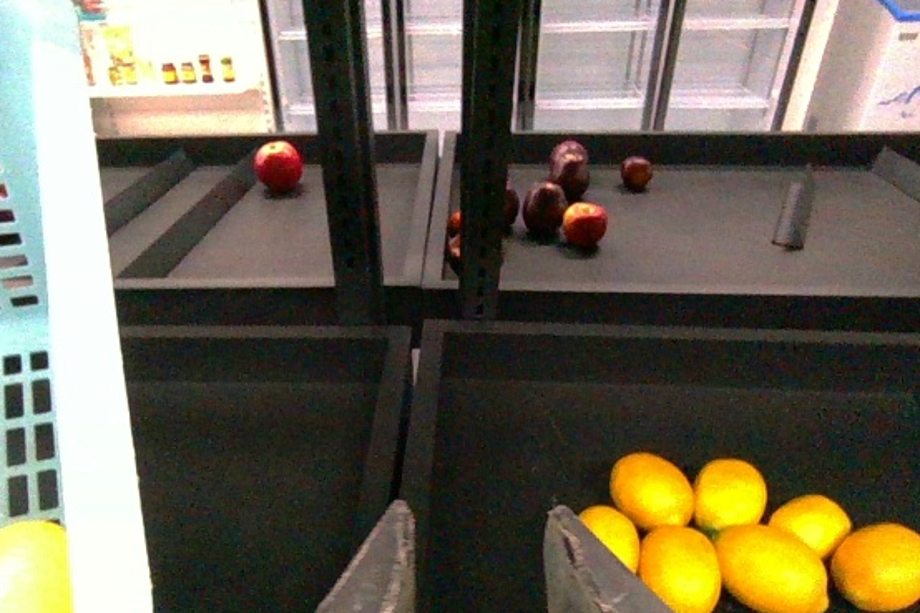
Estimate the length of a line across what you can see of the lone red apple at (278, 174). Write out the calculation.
True span: about 10.7 cm
Edges: (278, 142), (278, 195)
Span in the image = 195 - 142 = 53 px
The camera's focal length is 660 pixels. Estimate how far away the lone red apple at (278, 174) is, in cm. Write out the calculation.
Distance = focal length * true span / span in the image = 660 * 10.7 / 53 = 133.2 cm
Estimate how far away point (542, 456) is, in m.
0.720
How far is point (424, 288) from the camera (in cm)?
86.7
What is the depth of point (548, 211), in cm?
113.1
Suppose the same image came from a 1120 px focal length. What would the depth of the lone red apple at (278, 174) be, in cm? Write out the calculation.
Distance = focal length * true span / span in the image = 1120 * 10.7 / 53 = 226.1 cm
